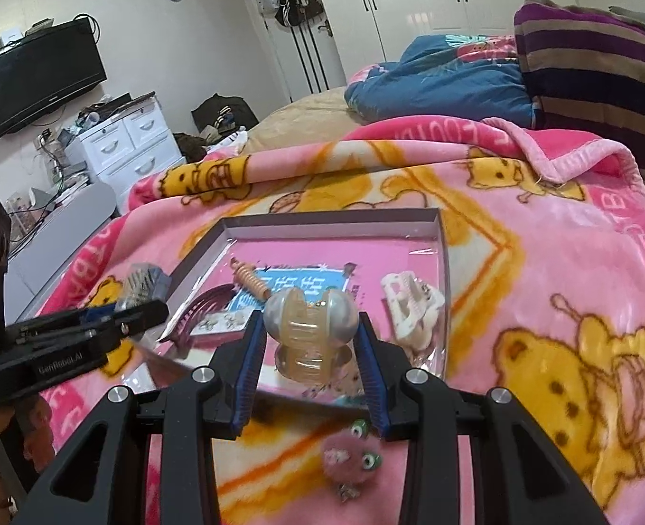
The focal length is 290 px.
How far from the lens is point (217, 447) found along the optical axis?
7.64 inches

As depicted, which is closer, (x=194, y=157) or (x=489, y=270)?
(x=489, y=270)

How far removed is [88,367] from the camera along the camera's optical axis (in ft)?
0.34

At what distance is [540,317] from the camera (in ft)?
0.68

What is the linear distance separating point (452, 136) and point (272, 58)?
3.25 m

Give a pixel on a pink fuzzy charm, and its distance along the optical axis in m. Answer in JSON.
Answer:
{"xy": [348, 456], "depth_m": 0.150}

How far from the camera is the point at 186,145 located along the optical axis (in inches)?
58.58

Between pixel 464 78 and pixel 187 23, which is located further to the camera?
pixel 187 23

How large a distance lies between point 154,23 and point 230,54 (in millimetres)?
986

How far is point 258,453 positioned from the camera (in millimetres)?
186

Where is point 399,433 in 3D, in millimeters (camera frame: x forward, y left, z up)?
(67, -21, -46)

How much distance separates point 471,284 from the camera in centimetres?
26.4

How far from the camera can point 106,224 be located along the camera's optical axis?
1060mm

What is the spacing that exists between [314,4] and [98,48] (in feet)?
7.06

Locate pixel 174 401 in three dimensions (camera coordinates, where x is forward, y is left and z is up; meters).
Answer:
(0.065, 0.039, -0.038)

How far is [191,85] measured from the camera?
187.5cm

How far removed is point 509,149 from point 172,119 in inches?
85.39

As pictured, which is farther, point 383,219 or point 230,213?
point 230,213
